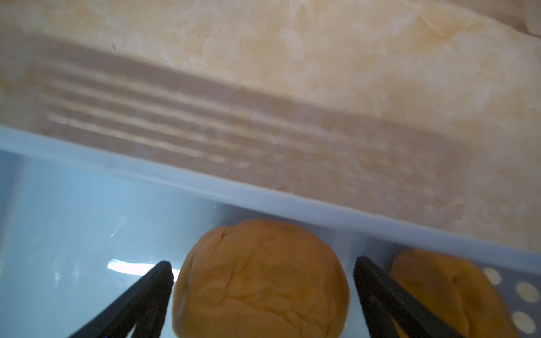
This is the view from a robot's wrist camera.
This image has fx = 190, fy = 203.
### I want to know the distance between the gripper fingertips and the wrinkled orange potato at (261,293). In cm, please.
1.4 cm.

